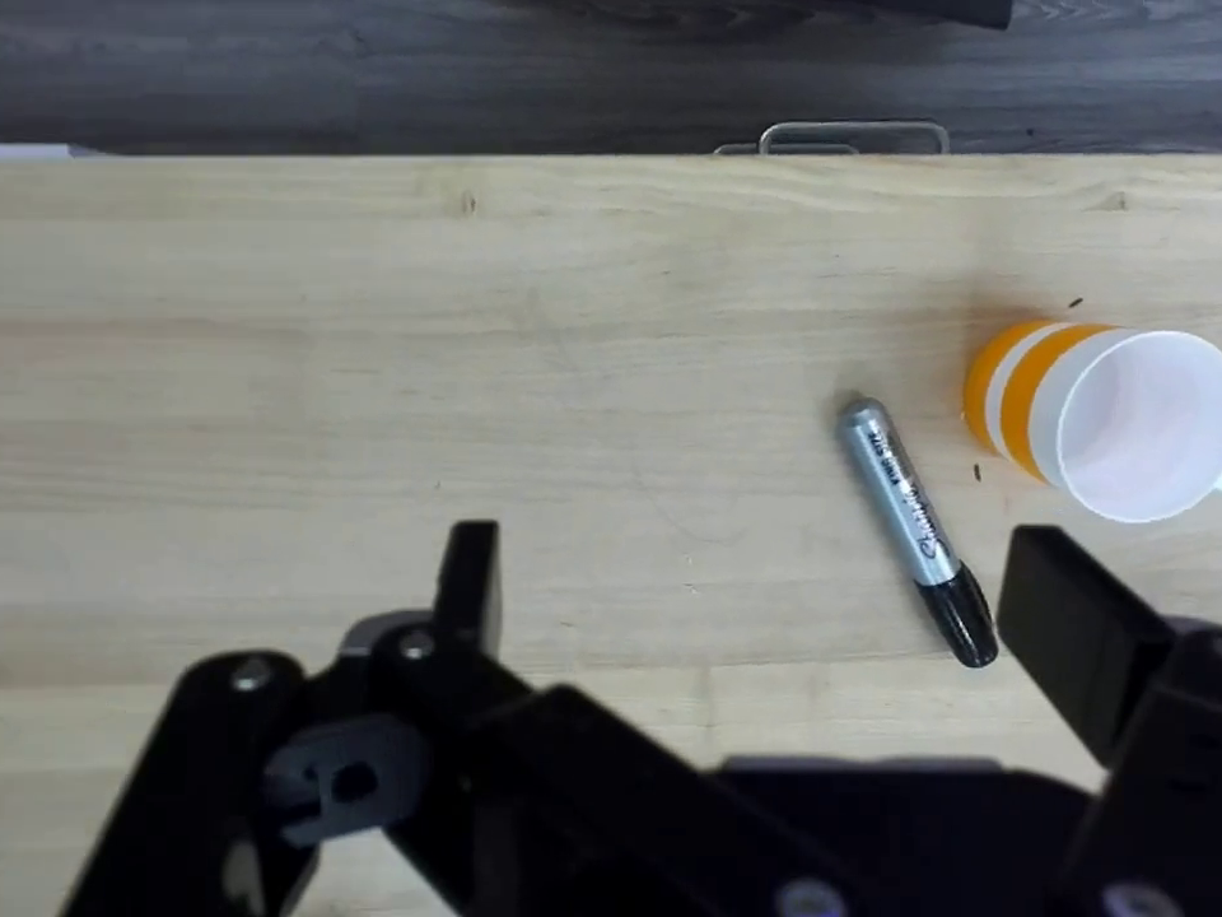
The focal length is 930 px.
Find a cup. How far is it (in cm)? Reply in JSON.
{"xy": [1109, 405], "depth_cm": 41.4}
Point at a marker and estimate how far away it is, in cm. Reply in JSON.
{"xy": [864, 431], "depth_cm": 40.7}
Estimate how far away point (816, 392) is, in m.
0.42
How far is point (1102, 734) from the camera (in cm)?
13.1
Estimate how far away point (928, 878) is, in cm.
8.2
